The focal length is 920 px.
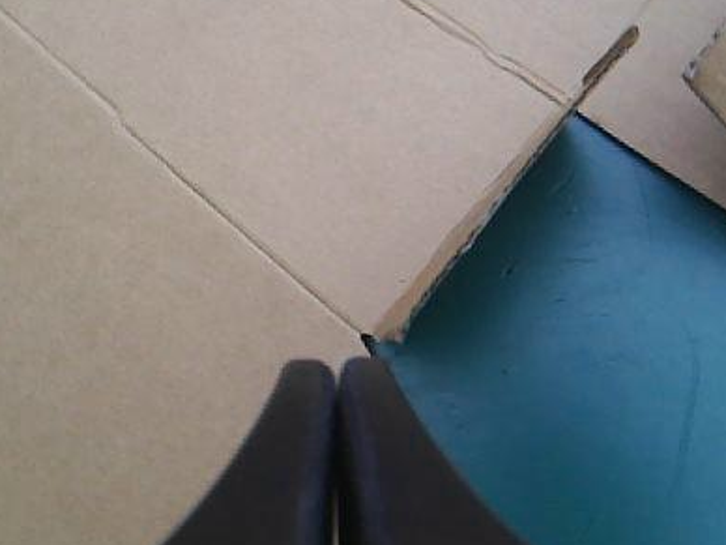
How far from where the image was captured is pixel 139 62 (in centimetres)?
32.9

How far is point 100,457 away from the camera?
307mm

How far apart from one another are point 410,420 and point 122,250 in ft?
0.767

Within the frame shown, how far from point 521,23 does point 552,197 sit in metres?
0.060

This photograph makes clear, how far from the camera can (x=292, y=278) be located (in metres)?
0.305

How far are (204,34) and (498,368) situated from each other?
0.155 meters

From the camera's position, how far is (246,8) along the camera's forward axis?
324 millimetres

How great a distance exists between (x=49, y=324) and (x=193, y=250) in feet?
0.187

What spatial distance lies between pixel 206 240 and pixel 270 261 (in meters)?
0.024

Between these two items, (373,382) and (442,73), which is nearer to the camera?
(373,382)

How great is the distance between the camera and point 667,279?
28.4 cm

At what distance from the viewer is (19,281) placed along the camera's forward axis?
32.3cm

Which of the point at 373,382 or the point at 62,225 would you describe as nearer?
the point at 373,382

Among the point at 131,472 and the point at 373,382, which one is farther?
the point at 131,472

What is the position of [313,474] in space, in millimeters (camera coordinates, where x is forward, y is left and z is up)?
(91, 5, -19)

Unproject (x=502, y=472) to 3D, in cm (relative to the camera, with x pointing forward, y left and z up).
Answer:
(28.4, -4.1, -5.9)

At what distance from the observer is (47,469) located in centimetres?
31.0

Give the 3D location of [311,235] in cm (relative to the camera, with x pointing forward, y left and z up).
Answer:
(30.6, 1.7, 1.2)

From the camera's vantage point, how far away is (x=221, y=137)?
0.318 meters

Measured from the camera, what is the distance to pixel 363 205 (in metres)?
0.304

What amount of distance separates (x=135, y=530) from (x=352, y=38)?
0.177 m
